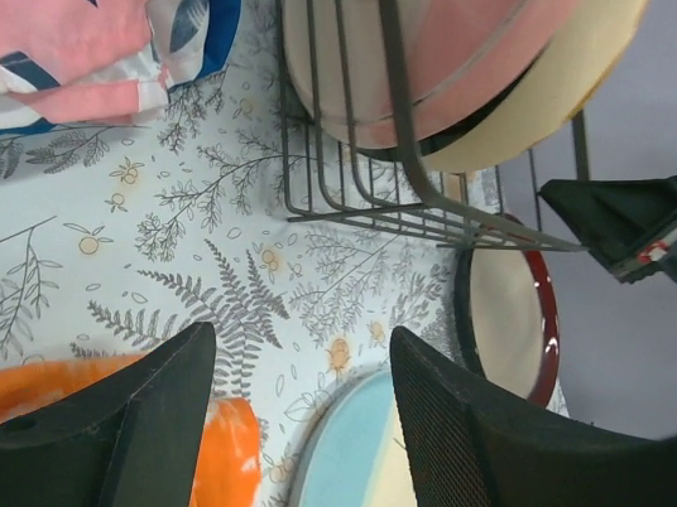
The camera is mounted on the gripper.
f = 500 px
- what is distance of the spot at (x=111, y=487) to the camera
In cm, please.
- 7.1 cm
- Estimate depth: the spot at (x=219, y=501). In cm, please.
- 21.2 cm
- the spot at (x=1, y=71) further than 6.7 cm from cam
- yes
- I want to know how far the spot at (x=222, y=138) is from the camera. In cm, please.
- 28.5 cm
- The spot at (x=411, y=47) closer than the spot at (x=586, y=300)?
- yes
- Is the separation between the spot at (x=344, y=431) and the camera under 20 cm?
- no
